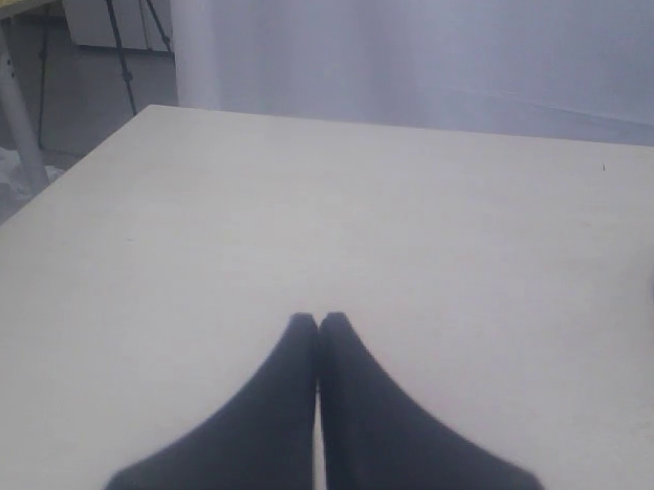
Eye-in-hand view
Q: Distance, pixel (404, 222) to pixel (292, 40), in inches?
A: 19.1in
Q: Does pixel (204, 438) or pixel (404, 222) sit farther from the camera?
A: pixel (404, 222)
Q: What's the range from the camera to pixel (261, 99), in inches?
A: 35.4in
Q: is pixel (102, 241) behind pixel (292, 40) depth-wise
Return a boolean.
A: false
Q: Can you estimate how far pixel (394, 251) is from pixel (204, 438), in inches?
A: 15.2in
Q: what depth is pixel (326, 253) at
Give it in inches.
A: 17.4in
